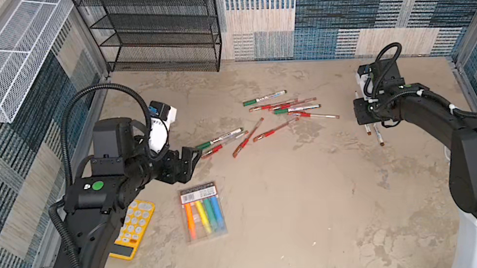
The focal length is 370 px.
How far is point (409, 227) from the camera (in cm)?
88.4
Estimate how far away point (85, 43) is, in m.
1.145
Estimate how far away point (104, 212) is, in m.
0.505
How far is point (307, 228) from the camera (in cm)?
87.9
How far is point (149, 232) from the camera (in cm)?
88.0
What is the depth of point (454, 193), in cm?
59.0
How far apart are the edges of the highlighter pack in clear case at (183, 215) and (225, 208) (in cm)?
9.8
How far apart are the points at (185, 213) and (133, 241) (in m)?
0.128
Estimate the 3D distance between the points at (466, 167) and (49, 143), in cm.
95.4
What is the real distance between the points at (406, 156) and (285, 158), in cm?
32.5
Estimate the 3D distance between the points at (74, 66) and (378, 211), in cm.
93.8
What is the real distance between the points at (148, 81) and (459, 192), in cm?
93.5
